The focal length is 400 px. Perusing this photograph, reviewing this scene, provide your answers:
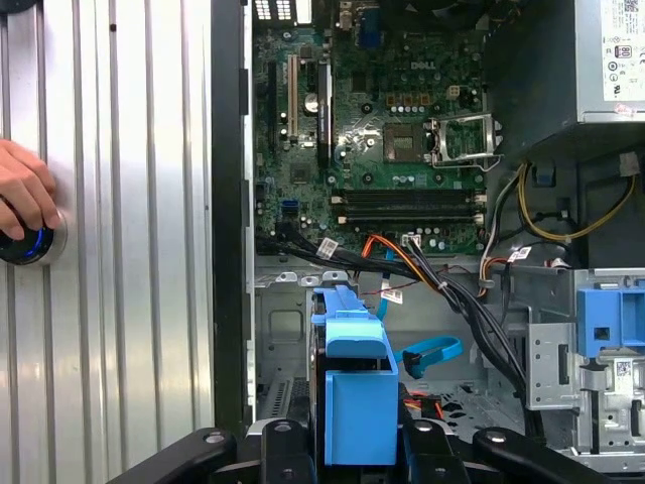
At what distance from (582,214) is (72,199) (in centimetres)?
55.8

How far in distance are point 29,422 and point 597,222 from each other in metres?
0.62

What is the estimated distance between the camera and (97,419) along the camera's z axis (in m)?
0.43

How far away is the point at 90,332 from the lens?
436mm

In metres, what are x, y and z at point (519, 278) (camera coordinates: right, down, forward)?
(0.176, 0.028, 0.351)

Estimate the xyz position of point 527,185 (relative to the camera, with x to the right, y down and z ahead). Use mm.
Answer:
(226, -67, 434)

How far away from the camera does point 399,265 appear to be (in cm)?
37.3

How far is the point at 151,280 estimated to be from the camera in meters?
0.44

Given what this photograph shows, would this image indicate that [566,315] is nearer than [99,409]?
Yes

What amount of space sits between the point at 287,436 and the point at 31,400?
1.519 feet

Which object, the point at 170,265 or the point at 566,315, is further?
the point at 170,265

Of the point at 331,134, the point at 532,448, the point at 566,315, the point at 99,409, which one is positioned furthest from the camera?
the point at 99,409

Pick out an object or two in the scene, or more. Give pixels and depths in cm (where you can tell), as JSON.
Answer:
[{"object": "cables", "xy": [454, 292]}, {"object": "round button", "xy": [25, 243], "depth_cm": 39.8}, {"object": "table", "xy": [132, 304], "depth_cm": 43.8}, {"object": "motherboard", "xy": [403, 132], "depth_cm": 42.2}]

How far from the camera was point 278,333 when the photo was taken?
1.425 ft

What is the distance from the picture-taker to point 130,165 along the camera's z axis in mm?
440

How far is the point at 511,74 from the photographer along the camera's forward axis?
1.241 ft

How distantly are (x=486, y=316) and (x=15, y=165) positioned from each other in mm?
467

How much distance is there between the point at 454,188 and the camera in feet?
1.39
